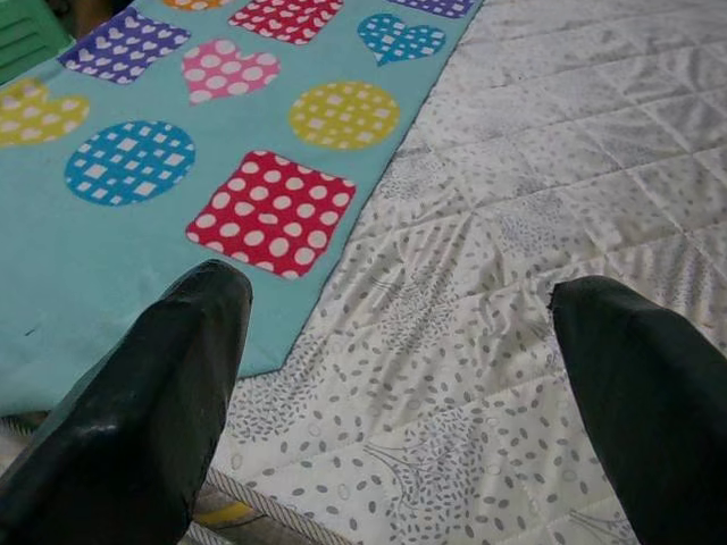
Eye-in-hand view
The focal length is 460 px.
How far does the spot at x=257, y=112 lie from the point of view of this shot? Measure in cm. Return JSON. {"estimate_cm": 55.4}
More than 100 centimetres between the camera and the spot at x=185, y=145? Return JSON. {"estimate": false}
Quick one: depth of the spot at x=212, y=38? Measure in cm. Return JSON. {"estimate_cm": 63.6}
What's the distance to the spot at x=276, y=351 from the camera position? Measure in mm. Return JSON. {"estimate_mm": 392}
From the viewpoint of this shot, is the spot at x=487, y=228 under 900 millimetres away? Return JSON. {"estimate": true}
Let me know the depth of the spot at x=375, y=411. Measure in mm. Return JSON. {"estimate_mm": 372}
